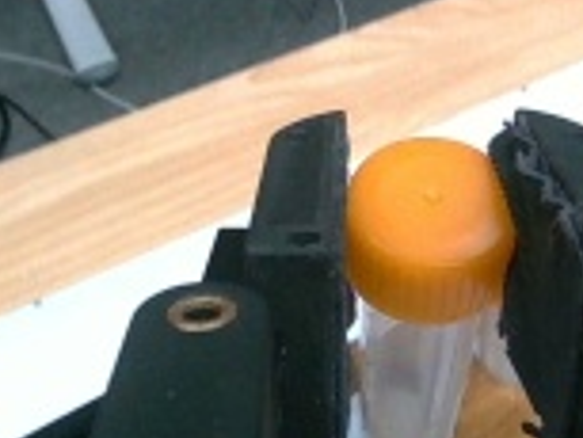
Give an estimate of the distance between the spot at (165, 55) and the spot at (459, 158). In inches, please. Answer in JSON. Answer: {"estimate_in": 52.4}
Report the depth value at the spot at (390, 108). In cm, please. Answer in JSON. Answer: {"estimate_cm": 35.6}
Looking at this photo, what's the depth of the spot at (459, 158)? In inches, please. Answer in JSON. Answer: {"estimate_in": 3.6}
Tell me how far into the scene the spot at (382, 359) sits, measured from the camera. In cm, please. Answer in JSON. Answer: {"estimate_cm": 9.8}
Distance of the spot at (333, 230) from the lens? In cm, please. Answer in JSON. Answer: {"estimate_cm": 7.8}
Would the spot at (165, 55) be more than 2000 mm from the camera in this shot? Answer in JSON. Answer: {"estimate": false}
